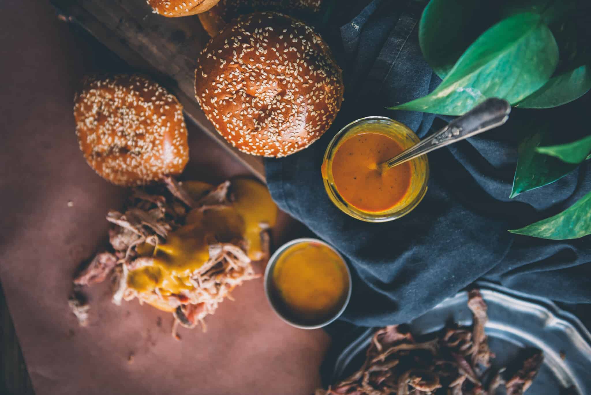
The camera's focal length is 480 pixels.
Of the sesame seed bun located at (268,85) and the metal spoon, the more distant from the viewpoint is the sesame seed bun.
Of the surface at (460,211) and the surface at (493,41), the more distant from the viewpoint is the surface at (460,211).
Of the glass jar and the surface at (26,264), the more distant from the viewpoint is the surface at (26,264).
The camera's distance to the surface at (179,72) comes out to 40.3 centimeters.
